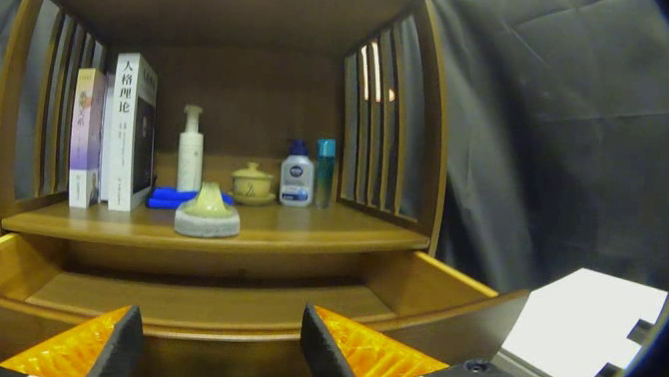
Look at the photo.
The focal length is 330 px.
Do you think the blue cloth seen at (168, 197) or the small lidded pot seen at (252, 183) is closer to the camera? The blue cloth.
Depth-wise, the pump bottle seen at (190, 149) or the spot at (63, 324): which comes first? The spot at (63, 324).
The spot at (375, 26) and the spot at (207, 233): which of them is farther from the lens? The spot at (375, 26).
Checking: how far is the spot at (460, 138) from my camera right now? 1.15 meters.
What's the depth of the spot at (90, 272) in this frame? 0.37 meters.
